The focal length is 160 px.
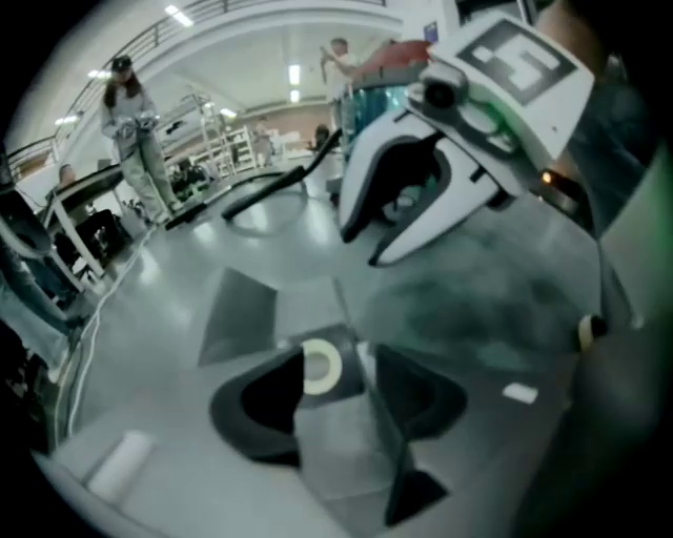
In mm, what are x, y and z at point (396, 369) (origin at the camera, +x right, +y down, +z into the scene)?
(23, 41, 56)

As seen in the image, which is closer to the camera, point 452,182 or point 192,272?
point 452,182

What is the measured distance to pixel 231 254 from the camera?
363 millimetres

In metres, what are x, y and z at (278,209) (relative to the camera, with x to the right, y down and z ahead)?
(-0.225, -0.219, 0.546)

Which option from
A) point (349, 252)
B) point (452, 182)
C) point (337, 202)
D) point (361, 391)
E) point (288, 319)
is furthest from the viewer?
point (337, 202)

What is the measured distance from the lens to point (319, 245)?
352 mm

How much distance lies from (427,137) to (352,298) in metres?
0.21

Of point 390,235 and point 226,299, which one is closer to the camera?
point 390,235

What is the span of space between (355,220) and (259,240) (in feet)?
1.17

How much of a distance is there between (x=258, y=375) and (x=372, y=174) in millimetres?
148

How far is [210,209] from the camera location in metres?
0.73

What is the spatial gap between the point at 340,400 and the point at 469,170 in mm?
242

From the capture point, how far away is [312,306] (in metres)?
0.23

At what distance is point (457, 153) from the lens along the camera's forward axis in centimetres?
9.3

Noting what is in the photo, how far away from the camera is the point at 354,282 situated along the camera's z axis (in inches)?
10.29

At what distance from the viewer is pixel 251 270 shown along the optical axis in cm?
31.0

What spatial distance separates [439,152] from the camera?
0.10m

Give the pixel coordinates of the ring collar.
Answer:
(322, 368)
